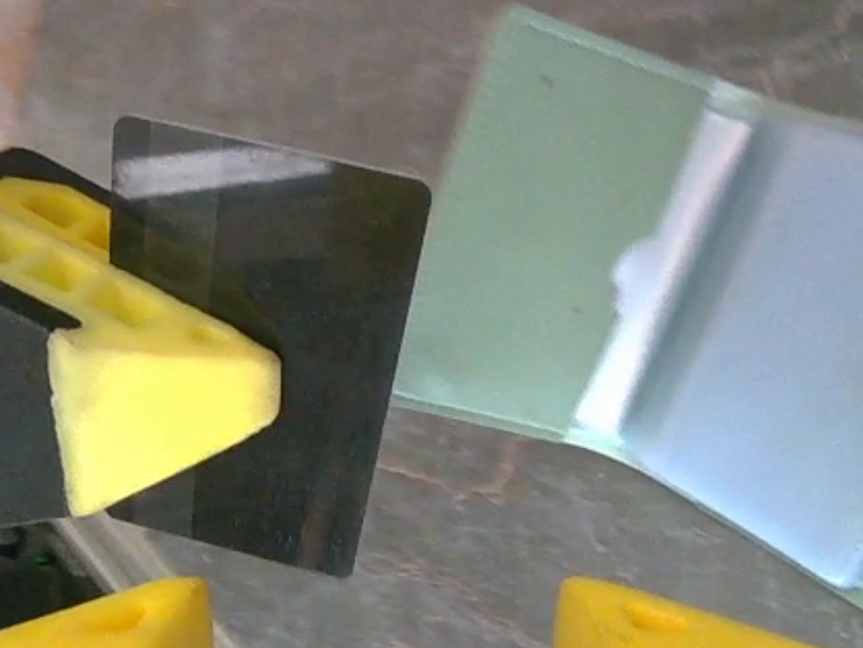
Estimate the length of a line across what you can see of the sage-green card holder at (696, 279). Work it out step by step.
Physical size: about 10.2 cm
Edges: (693, 498), (806, 112)
Apparent size = sqrt((806 - 693)^2 + (498 - 112)^2) = 402 px
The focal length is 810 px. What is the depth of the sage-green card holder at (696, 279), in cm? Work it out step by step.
Distance = focal length * physical size / apparent size = 810 * 10.2 / 402 = 20.6 cm
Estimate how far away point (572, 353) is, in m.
0.216
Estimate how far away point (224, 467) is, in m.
0.155
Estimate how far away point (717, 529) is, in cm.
21.2
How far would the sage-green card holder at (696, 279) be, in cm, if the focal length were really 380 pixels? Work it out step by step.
Distance = focal length * physical size / apparent size = 380 * 10.2 / 402 = 9.6 cm
